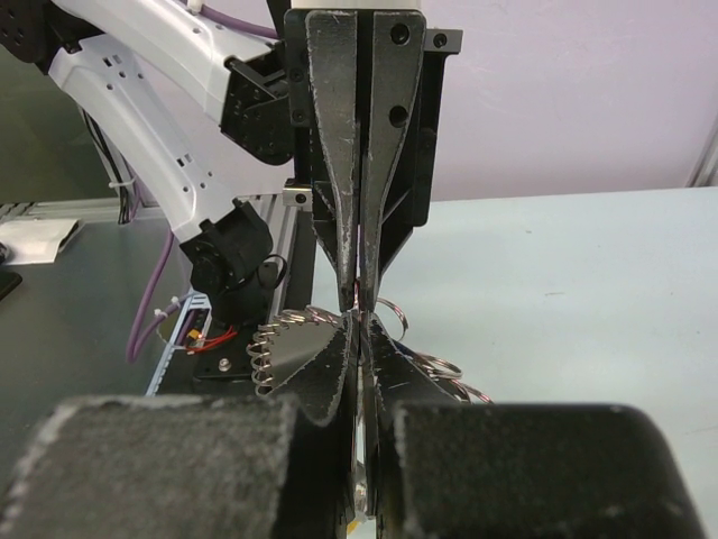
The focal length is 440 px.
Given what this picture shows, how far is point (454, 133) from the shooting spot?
722mm

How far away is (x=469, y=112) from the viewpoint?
0.701 meters

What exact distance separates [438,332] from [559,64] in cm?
45.9

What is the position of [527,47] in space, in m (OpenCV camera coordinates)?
(0.242, -0.331, 0.642)

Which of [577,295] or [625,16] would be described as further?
[625,16]

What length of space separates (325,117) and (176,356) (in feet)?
1.369

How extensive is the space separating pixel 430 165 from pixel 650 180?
74.8 centimetres

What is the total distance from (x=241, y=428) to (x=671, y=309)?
0.627 m

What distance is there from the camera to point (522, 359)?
483mm

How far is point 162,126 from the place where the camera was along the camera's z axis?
423mm

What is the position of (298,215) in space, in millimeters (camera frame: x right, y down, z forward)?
(-111, -97, 753)

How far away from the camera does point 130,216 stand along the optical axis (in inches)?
29.88

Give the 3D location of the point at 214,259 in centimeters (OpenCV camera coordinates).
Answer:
(-15.3, -1.2, 45.0)

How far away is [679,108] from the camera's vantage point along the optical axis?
702mm

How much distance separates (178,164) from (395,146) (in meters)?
0.318

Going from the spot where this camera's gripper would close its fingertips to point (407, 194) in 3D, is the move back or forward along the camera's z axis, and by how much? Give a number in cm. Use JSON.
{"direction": "forward", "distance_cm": 7.1}

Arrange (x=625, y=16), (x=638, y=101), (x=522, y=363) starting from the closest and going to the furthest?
(x=522, y=363) < (x=625, y=16) < (x=638, y=101)

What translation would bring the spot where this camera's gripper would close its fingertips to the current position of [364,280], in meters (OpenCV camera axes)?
(0.001, -0.014, 0.021)

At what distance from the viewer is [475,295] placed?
0.565 meters

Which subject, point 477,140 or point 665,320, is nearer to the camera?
point 665,320

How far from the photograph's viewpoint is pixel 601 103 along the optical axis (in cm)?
69.5

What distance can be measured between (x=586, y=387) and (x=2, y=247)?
2.747 feet

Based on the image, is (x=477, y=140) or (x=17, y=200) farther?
(x=17, y=200)

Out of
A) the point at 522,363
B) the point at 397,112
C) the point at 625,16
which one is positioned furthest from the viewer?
the point at 625,16

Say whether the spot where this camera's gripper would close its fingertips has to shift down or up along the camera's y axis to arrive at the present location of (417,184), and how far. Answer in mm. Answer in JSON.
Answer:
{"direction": "up", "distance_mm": 61}

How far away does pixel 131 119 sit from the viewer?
1.326ft

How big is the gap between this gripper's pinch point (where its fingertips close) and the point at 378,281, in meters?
0.038
